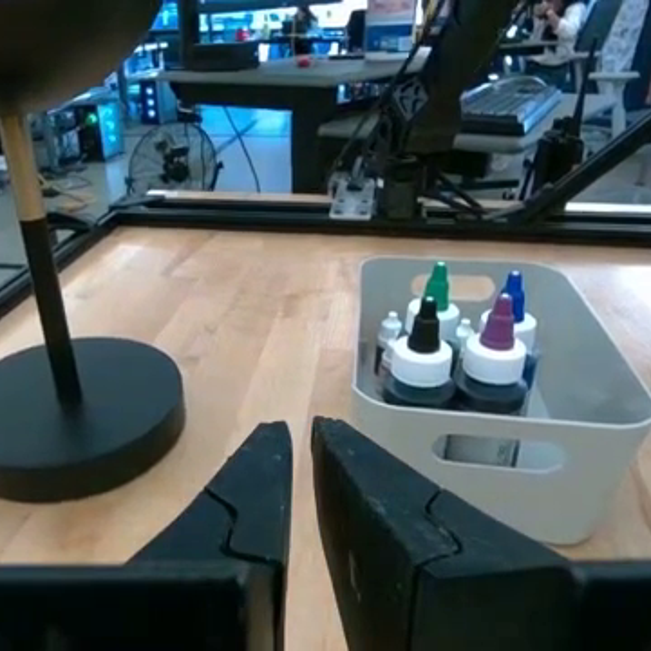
| depth of the small bottle near (418, 387) | 27.7 cm |
| the small bottle near (418, 387) lateral offset | 7.4 cm right |
